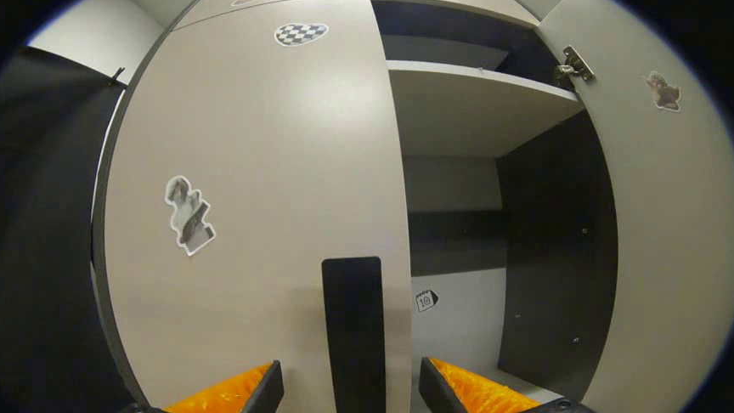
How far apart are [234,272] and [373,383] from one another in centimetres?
12.1

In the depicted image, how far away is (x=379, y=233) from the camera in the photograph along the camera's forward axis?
173 millimetres

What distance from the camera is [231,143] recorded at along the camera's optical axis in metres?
0.175

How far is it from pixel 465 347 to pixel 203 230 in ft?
1.643

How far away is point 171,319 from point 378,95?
247 mm

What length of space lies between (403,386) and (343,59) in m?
0.293

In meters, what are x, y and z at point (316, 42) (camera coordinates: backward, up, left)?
(-0.200, 0.169, 0.041)

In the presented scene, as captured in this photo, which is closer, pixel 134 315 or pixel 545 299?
pixel 134 315

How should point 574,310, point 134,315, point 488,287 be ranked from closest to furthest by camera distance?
point 134,315 < point 574,310 < point 488,287

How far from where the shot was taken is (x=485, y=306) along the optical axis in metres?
0.451

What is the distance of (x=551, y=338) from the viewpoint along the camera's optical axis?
0.944 feet

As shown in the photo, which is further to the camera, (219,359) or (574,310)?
(574,310)

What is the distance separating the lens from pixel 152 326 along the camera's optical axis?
0.468 feet

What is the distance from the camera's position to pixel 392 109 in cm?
19.1

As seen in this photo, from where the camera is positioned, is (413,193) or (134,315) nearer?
(134,315)

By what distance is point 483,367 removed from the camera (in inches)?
16.75

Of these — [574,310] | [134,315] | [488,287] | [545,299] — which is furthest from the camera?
[488,287]

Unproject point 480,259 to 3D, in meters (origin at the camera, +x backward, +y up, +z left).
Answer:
(-0.465, -0.105, -0.212)

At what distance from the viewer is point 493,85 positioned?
0.241 m

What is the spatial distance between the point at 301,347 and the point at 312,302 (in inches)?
1.50

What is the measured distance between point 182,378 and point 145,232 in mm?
137

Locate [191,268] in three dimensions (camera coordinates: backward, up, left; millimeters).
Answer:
(-156, -44, 122)

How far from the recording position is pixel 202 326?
0.149 meters
